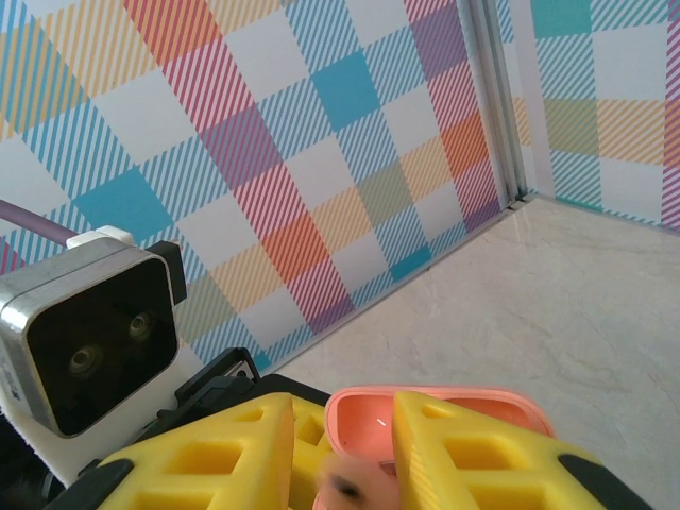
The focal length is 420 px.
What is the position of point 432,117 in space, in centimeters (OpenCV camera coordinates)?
(16.0, -22.7, 68.0)

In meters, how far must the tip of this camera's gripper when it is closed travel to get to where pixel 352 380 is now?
0.476

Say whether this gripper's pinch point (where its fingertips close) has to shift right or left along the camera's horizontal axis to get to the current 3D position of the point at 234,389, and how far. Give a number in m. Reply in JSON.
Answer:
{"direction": "left", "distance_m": 0.037}

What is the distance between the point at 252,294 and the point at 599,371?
1.523ft

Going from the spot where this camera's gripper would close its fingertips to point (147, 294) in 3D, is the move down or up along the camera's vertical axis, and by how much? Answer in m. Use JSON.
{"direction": "up", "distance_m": 0.024}

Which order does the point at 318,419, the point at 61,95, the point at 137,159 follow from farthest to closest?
the point at 137,159 → the point at 61,95 → the point at 318,419

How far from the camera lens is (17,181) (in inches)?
18.72

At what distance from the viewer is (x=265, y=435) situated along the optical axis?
0.071m

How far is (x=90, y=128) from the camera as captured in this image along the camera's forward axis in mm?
488

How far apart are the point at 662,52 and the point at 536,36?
0.172 meters

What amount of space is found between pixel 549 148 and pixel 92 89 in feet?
2.179

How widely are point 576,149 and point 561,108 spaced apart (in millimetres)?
66

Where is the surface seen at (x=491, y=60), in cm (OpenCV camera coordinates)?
(24.8, -31.2, 65.8)

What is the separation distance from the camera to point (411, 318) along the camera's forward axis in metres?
0.603

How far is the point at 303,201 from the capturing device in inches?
24.93

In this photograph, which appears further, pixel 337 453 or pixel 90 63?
pixel 90 63

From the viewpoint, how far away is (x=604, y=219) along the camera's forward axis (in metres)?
0.615

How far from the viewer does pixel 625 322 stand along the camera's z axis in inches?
18.30

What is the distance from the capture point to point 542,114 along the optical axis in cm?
65.7

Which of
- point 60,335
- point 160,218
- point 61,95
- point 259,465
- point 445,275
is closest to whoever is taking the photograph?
point 259,465

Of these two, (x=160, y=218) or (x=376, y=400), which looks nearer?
(x=376, y=400)

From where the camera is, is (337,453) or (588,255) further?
(588,255)

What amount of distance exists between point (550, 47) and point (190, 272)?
60.2 centimetres

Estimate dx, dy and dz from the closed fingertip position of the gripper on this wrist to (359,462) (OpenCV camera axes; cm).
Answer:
(0.5, 2.0, 1.8)

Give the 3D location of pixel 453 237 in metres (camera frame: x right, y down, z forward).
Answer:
(0.223, -0.036, 0.790)

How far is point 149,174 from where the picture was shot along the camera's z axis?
1.742ft

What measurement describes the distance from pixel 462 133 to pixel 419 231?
18.3cm
